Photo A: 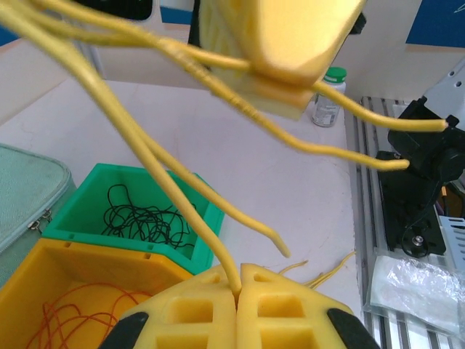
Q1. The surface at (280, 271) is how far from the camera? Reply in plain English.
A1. Along the camera's viewing axis, the surface at (280, 271) is 0.355 metres out.

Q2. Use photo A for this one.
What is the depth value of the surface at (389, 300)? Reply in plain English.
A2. Seen from the camera, the surface at (389, 300) lies at a depth of 0.321 metres.

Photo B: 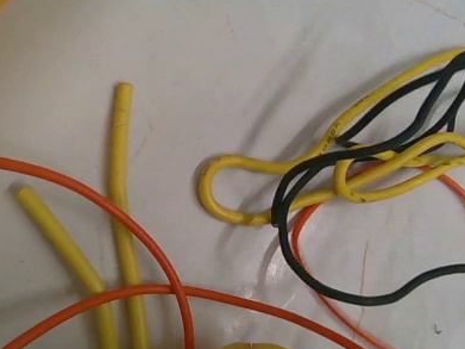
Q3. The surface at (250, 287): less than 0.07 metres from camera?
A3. no

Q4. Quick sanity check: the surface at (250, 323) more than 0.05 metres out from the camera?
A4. yes

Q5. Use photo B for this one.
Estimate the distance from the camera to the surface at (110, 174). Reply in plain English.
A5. The camera sees the surface at (110, 174) at a depth of 0.092 metres.

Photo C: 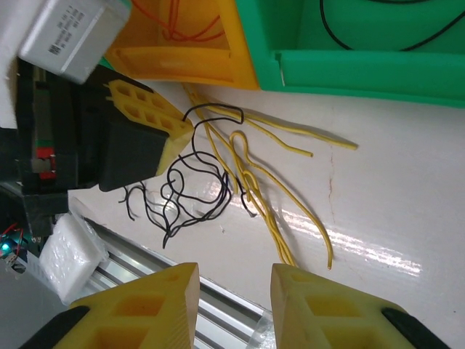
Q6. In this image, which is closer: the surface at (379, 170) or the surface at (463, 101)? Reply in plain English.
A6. Of the surface at (379, 170) and the surface at (463, 101), the shallower in depth is the surface at (463, 101).

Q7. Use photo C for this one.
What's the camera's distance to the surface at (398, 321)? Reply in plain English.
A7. In camera coordinates, the surface at (398, 321) has a depth of 0.059 metres.

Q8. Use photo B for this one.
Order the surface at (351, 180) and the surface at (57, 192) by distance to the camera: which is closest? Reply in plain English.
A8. Of the surface at (351, 180) and the surface at (57, 192), the one in front from the camera's view is the surface at (57, 192).

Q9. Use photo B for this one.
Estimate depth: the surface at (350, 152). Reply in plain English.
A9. The depth of the surface at (350, 152) is 0.109 metres.

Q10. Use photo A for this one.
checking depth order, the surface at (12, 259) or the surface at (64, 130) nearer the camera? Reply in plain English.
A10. Out of the surface at (12, 259) and the surface at (64, 130), closest to the camera is the surface at (12, 259).

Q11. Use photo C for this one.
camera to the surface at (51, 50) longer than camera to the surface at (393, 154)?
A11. no

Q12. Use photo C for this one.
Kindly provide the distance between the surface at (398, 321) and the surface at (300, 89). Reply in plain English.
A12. The distance of the surface at (398, 321) from the surface at (300, 89) is about 0.129 metres.

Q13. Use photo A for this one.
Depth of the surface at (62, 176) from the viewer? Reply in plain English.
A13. The camera depth at the surface at (62, 176) is 0.353 metres.

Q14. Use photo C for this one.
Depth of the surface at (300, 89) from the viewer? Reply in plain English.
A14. The depth of the surface at (300, 89) is 0.161 metres.

